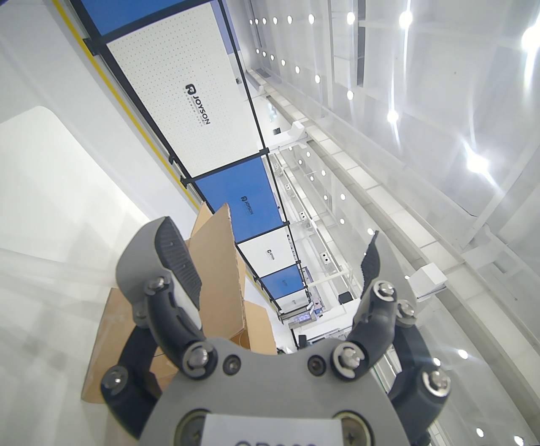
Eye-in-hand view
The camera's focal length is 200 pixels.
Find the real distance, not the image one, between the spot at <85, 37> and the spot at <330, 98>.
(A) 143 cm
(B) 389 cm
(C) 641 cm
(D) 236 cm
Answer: (C)
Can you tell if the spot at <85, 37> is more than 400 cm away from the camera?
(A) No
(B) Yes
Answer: (A)
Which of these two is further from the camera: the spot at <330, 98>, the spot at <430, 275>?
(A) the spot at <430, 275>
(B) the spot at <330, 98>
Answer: (B)
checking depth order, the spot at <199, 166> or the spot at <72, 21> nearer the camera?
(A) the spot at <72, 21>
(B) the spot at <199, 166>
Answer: (A)
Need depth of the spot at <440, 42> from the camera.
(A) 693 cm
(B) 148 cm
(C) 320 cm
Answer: (C)
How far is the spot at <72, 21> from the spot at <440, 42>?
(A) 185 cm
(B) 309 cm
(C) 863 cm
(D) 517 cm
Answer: (D)
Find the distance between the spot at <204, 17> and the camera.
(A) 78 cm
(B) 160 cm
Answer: (B)
